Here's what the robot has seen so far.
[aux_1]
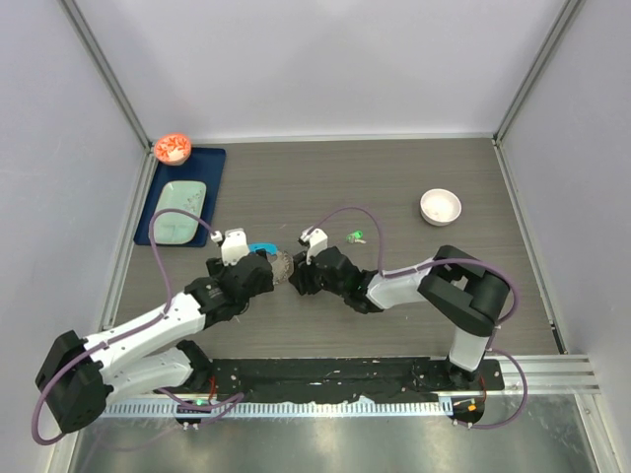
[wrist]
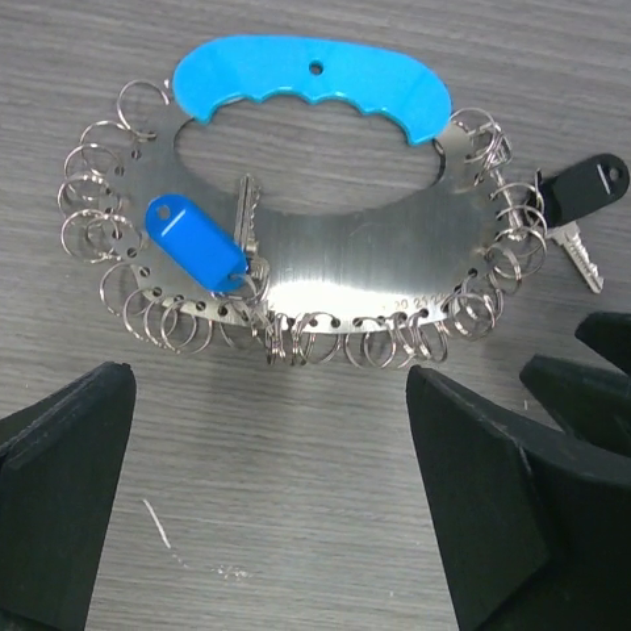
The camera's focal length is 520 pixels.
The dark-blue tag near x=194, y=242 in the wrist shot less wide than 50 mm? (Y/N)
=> Y
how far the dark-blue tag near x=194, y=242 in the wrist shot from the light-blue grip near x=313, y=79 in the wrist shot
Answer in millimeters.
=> 84 mm
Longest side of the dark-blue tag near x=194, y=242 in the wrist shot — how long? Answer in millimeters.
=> 50 mm
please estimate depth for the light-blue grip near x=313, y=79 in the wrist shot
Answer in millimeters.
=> 214 mm
